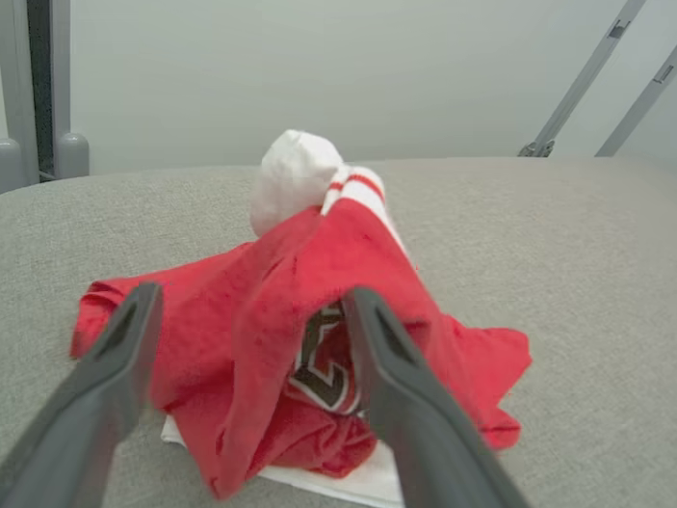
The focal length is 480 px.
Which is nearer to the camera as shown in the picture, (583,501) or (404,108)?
(583,501)

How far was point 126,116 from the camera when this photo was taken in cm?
58.2

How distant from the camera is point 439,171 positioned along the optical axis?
1.699 ft

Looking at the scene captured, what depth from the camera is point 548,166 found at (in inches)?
24.78

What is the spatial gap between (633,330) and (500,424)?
201 mm

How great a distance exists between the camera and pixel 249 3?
581mm

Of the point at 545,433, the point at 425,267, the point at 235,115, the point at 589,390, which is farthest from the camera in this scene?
the point at 235,115

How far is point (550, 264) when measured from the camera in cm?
40.6

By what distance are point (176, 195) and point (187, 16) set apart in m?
0.32

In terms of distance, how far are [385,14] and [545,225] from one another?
1.409 feet

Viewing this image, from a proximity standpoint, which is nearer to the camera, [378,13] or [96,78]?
[96,78]

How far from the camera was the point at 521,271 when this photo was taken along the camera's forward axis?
384 mm

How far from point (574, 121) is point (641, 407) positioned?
1044 mm

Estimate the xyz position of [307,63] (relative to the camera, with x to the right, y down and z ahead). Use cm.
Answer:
(-4.7, -27.7, 69.4)

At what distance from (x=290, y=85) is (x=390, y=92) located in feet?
0.68

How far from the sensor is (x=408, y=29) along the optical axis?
2.507ft

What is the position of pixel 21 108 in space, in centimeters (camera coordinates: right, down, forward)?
(-36.5, -17.1, 49.5)

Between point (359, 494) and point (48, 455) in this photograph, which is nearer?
point (48, 455)

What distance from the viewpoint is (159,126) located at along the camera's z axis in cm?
61.8

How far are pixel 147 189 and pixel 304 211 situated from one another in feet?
0.77

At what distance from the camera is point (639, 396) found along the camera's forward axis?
0.31 meters

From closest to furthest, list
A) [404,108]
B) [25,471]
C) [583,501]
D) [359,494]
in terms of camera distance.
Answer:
[25,471] → [359,494] → [583,501] → [404,108]

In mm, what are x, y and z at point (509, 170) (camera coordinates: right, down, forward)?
(191, -95, 576)
